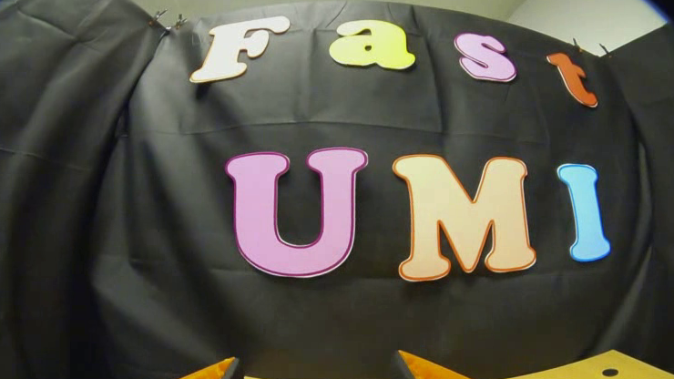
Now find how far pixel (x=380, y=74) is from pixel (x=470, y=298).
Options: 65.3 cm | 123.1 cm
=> 65.3 cm
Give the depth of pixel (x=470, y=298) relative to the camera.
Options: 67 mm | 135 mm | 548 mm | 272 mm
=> 548 mm
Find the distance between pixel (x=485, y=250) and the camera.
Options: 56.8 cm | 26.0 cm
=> 56.8 cm
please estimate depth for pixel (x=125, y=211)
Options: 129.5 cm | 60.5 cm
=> 60.5 cm
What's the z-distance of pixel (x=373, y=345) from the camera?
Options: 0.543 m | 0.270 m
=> 0.543 m
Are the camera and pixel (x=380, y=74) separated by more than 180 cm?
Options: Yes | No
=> No
